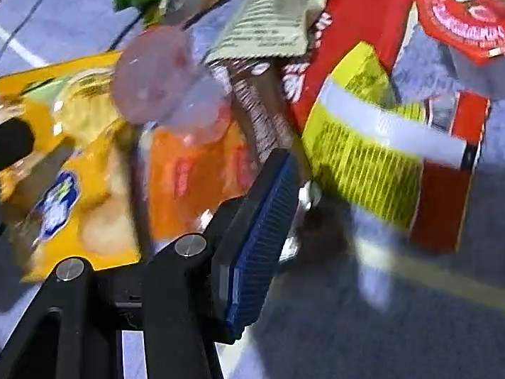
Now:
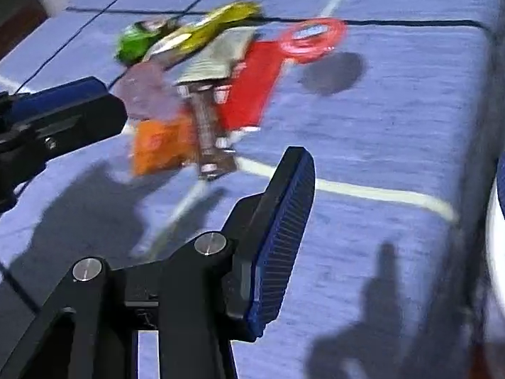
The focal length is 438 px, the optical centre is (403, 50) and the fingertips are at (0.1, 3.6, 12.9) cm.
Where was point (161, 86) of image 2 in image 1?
[187, 60]
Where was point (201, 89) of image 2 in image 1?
[256, 73]
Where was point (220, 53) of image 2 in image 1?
[288, 0]
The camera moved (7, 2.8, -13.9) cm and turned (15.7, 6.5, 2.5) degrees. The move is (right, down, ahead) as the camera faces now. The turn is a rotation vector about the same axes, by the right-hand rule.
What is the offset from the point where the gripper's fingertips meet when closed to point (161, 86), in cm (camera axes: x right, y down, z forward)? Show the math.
Same point in image 1: (187, 60)
Lens distortion: noticeable, but triangulation still works here
Corrected for the turn = (187, 60) rotated by (-15.7, -6.5, -2.5) degrees = (111, 201)
Parallax in y = 201 - 86 = 115 px
Pixels from centre = 201 - 50 = 151 px
Depth = (focal length * move down - pixels from centre * move ahead) / parallax = (438 * 2.8 - 151 * (-13.9)) / 115 = (1226.4 - (-2098.9)) / 115 = 3325.3 / 115 = 28.9 cm
Right of the camera: about -17.9 cm
Down from the camera: about 2.7 cm
Offset = (right, down, depth) - fingertips = (-17.9, 2.7, 28.9) - (0.1, 3.6, 12.9) = (-18.0, -0.9, 16.0) cm
Would the fingertips close on that exact spot? no
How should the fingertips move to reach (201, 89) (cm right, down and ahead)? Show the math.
Same point in image 1: (256, 73)
Lens distortion: noticeable, but triangulation still works here
Corrected for the turn = (256, 73) rotated by (-15.7, -6.5, -2.5) degrees = (192, 211)
Parallax in y = 211 - 89 = 122 px
Pixels from centre = 211 - 50 = 161 px
Depth = (focal length * move down - pixels from centre * move ahead) / parallax = (438 * 2.8 - 161 * (-13.9)) / 122 = (1226.4 - (-2237.9)) / 122 = 3464.3 / 122 = 28.4 cm
Right of the camera: about -14.2 cm
Down from the camera: about 2.8 cm
Offset = (right, down, depth) - fingertips = (-14.2, 2.8, 28.4) - (0.1, 3.6, 12.9) = (-14.3, -0.8, 15.5) cm
Would the fingertips close on that exact spot? no
